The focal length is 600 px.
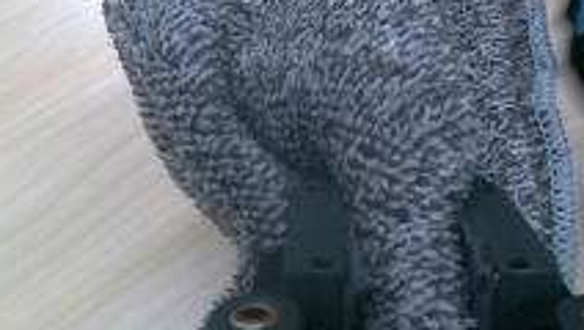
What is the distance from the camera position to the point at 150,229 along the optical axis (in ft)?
0.631

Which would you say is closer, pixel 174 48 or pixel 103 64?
pixel 174 48

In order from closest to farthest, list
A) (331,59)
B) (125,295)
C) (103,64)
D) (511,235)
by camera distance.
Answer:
(511,235) → (331,59) → (125,295) → (103,64)

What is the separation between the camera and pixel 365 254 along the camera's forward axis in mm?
91

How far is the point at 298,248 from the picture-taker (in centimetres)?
8.2

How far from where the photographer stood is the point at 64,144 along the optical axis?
21.3 centimetres

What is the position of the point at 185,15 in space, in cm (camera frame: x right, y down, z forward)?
(-1.9, -2.8, 11.3)

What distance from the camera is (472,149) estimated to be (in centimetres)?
9.9

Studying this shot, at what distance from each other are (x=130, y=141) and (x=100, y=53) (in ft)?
0.146

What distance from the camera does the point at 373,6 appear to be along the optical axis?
4.30 inches

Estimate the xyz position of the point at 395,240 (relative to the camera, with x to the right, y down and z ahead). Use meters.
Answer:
(0.016, 0.012, 0.091)

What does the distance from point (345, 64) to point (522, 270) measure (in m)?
0.047

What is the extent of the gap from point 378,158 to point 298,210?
1.6cm

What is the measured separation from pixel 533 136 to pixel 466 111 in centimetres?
2.7

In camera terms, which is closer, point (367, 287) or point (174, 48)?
point (367, 287)

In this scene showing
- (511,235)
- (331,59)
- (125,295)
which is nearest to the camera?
(511,235)

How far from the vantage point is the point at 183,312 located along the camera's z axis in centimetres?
17.7

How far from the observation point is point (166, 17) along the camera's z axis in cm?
11.3

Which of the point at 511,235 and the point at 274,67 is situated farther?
the point at 274,67

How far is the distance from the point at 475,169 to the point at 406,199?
1.4cm

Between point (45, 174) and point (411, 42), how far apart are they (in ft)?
0.486

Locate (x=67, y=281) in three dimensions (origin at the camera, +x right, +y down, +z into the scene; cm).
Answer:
(-6.8, 3.6, 18.6)

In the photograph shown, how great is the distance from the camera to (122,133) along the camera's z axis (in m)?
0.213
